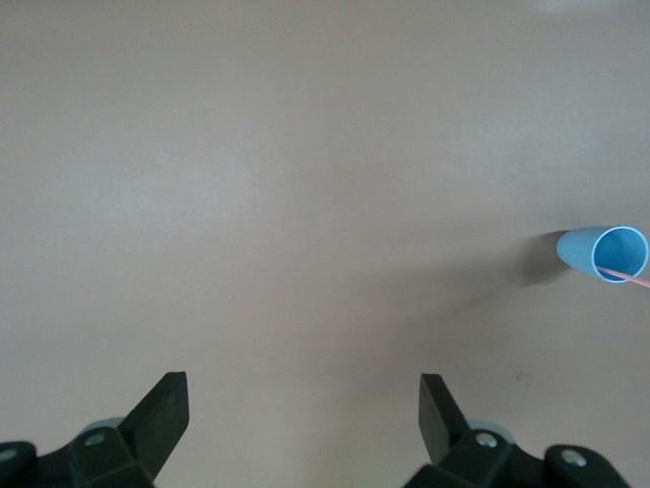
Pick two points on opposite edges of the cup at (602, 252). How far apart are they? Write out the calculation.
Actual size ~ 7.3 cm
Edges: (602, 227), (602, 280)
Size in pixels = 280 - 227 = 53 px
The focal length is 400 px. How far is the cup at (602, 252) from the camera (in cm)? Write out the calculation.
Depth = focal length * actual size / size in pixels = 400 * 7.3 / 53 = 55.1 cm
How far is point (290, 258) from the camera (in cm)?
63.1
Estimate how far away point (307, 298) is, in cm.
63.9
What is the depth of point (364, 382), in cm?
65.6
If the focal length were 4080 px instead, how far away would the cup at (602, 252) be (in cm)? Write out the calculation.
Depth = focal length * actual size / size in pixels = 4080 * 7.3 / 53 = 562.0 cm
